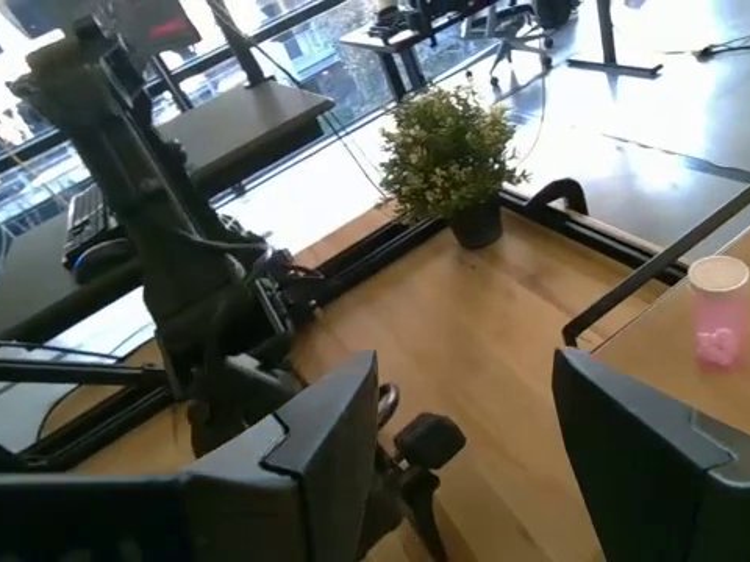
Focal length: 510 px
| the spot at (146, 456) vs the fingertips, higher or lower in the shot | lower |
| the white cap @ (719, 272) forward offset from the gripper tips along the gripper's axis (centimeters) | 13.8 |
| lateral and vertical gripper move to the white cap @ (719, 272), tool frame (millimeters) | right: 133, down: 27 |
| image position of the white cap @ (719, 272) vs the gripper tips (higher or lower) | higher |
